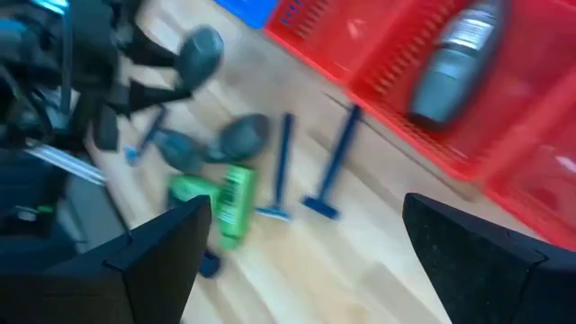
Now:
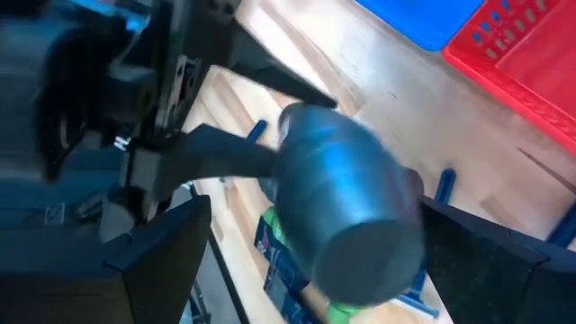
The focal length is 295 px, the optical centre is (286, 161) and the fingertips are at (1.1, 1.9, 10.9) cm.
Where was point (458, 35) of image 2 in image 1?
[272, 18]
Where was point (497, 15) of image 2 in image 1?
[293, 7]
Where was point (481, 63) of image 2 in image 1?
[291, 37]
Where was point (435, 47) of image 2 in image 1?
[257, 25]
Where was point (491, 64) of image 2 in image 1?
[301, 40]
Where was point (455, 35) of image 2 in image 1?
[270, 18]
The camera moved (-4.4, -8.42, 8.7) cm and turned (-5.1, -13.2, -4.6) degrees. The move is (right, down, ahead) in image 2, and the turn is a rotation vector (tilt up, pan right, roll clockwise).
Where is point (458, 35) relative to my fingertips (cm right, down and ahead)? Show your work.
In image 1: (272, 18)
Lens distortion: small
Corrected for the turn = (272, 18) rotated by (5.1, 13.2, 4.6) degrees = (355, -17)
Shift in x = 355 - 458 = -103 px
Pixels from centre = 355 - 286 = 69 px
Depth = (focal length * move right - pixels from centre * move ahead) / shift = (295 * (-4.4) - 69 * 8.7) / (-103) = (-1298 - 600.3) / (-103) = -1898.3 / (-103) = 18.4 cm
Right of the camera ~ 10.9 cm
Down from the camera ~ -8.0 cm
From the fingertips = (right, down, depth) - fingertips = (10.9, -8.0, 18.4) - (1.1, 1.9, 10.9) = (9.8, -9.9, 7.5) cm
Between the fingers? no
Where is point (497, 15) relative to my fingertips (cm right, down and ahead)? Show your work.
In image 1: (293, 7)
Lens distortion: small
Corrected for the turn = (293, 7) rotated by (5.1, 13.2, 4.6) degrees = (380, -31)
Shift in x = 380 - 497 = -117 px
Pixels from centre = 380 - 286 = 94 px
Depth = (focal length * move right - pixels from centre * move ahead) / shift = (295 * (-4.4) - 94 * 8.7) / (-117) = (-1298 - 817.8) / (-117) = -2115.8 / (-117) = 18.1 cm
Right of the camera ~ 13.1 cm
Down from the camera ~ -9.1 cm
From the fingertips = (right, down, depth) - fingertips = (13.1, -9.1, 18.1) - (1.1, 1.9, 10.9) = (12.0, -11.0, 7.2) cm
Between the fingers? no
